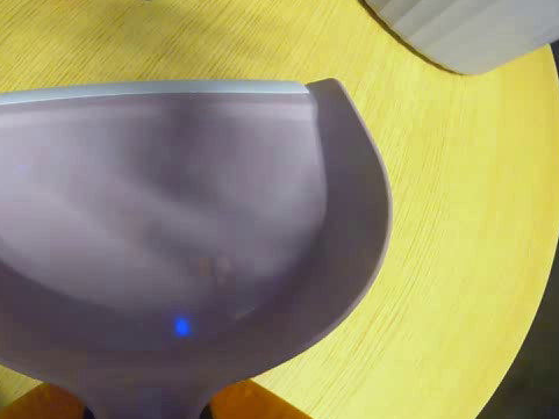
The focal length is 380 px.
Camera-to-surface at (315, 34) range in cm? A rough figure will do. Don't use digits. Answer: Twenty-four centimetres.
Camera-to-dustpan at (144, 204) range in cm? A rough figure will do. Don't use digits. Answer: Sixteen centimetres.
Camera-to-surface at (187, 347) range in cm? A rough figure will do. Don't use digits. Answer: Fourteen centimetres.
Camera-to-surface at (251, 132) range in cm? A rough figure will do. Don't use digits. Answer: Eighteen centimetres.
